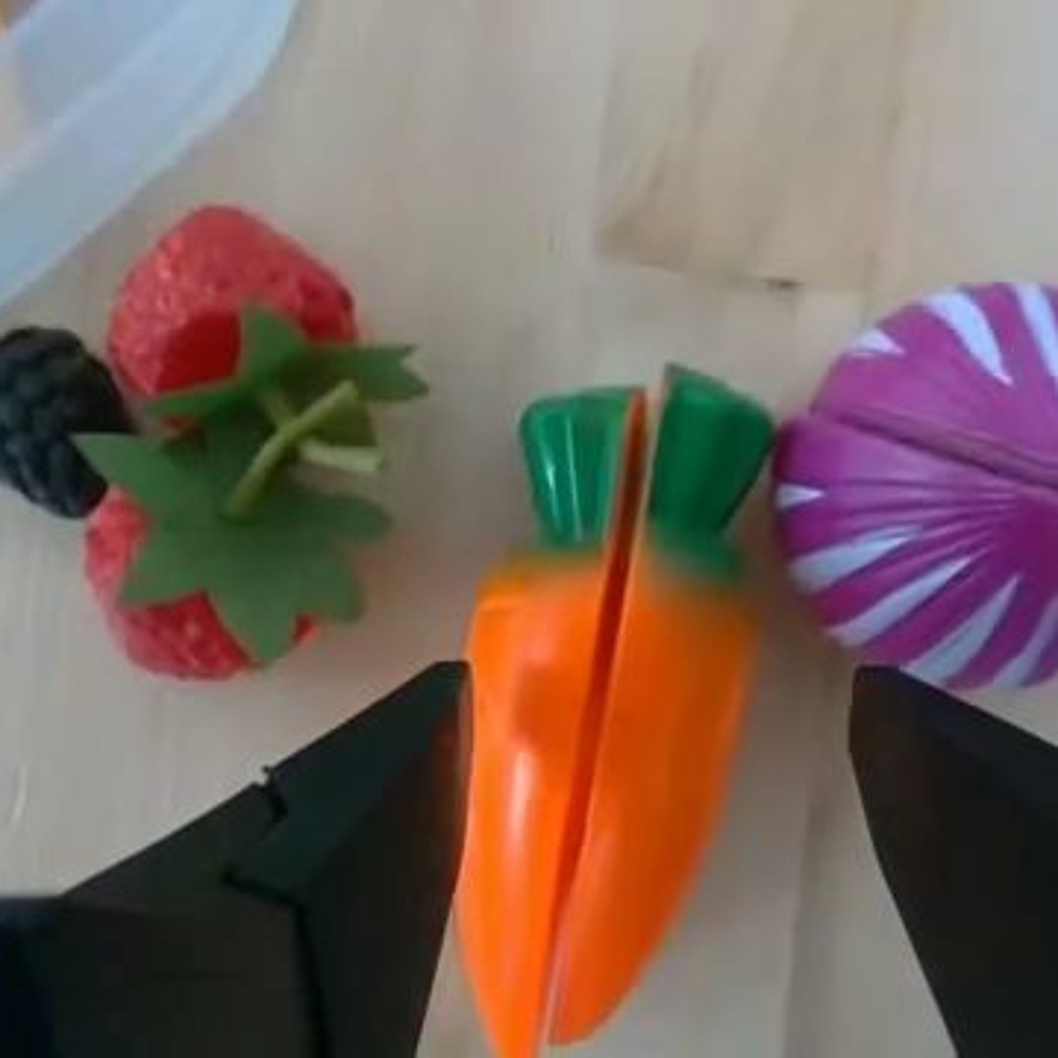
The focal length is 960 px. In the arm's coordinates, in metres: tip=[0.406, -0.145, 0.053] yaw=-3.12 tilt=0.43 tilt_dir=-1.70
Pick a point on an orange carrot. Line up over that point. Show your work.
Orange carrot: at (598, 733)
Going straight down, the gripper lands at: (659, 703)
Gap right in the picture: about -0.007 m
Gap up in the picture: about -0.004 m
Picture right, in the arm's axes = (cos(yaw), sin(yaw)) = (cos(-3.12), sin(-3.12)) = (-1.000, -0.022)
Picture up, in the arm's axes = (-sin(yaw), cos(yaw)) = (0.022, -1.000)
Move = gap right * picture right + gap up * picture up = -0.007 * (-1.000, -0.022) + (-0.004) * (0.022, -1.000) = (0.007, 0.004) m
Target = tip + move = (0.406, -0.145) + (0.007, 0.004) = (0.413, -0.141) m
Distance to move = sqrt(0.007^2 + 0.004^2) = 0.008 m
Lined up before moving (within 0.02 m)? 0.008 < 0.02, so yes
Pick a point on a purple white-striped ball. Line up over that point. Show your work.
Purple white-striped ball: at (994, 483)
Going straight down, the gripper lands at: (659, 703)
Gap right in the picture: about 0.038 m
Gap up in the picture: about 0.026 m
Picture right, in the arm's axes = (cos(yaw), sin(yaw)) = (cos(-3.12), sin(-3.12)) = (-1.000, -0.022)
Picture up, in the arm's axes = (-sin(yaw), cos(yaw)) = (0.022, -1.000)
Move = gap right * picture right + gap up * picture up = 0.038 * (-1.000, -0.022) + 0.026 * (0.022, -1.000) = (-0.037, -0.027) m
Target = tip + move = (0.406, -0.145) + (-0.037, -0.027) = (0.369, -0.172) m
Distance to move = sqrt((-0.037)^2 + (-0.027)^2) = 0.046 m
Lined up before moving (within 0.02 m)? 0.046 >= 0.02, so no
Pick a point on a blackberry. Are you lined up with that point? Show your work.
Blackberry: at (27, 412)
Going straight down, the gripper lands at: (659, 703)
Gap right in the picture: about -0.082 m
Gap up in the picture: about 0.038 m
Picture right, in the arm's axes = (cos(yaw), sin(yaw)) = (cos(-3.12), sin(-3.12)) = (-1.000, -0.022)
Picture up, in the arm's axes = (-sin(yaw), cos(yaw)) = (0.022, -1.000)
Move = gap right * picture right + gap up * picture up = -0.082 * (-1.000, -0.022) + 0.038 * (0.022, -1.000) = (0.083, -0.036) m
Target = tip + move = (0.406, -0.145) + (0.083, -0.036) = (0.489, -0.181) m
Distance to move = sqrt(0.083^2 + (-0.036)^2) = 0.090 m
Lined up (within 0.02 m)? 0.090 >= 0.02, so no
